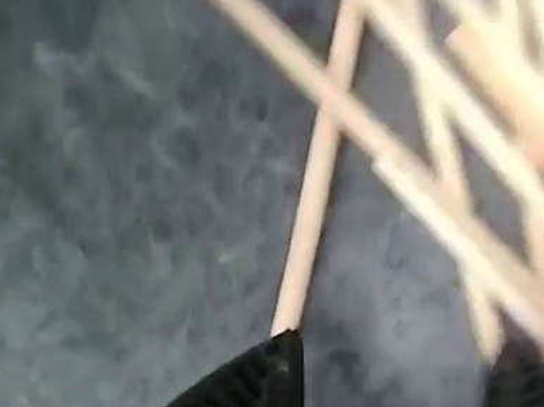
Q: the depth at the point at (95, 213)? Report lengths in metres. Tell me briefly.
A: Looks like 0.143 meters.
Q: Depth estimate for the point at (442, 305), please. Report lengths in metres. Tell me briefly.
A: Roughly 0.146 meters.
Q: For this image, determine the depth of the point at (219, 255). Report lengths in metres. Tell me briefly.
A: 0.145 meters.
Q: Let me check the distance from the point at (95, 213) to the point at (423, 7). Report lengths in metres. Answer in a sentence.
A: My estimate is 0.084 meters.
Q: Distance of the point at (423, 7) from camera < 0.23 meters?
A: Yes.
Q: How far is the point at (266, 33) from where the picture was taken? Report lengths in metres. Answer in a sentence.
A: It's 0.141 meters away.
